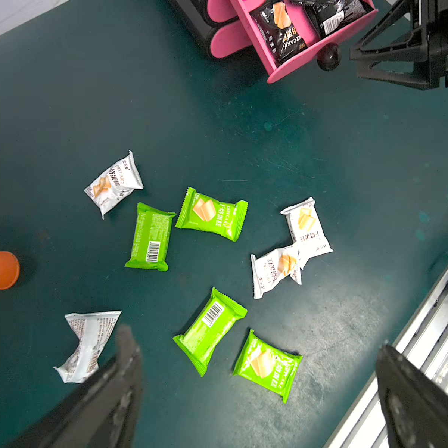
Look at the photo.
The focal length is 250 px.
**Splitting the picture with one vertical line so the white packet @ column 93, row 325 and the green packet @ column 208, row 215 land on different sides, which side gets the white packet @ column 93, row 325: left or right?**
left

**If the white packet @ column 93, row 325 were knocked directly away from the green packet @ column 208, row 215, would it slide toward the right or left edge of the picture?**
left

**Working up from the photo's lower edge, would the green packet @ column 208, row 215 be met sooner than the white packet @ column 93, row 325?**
no

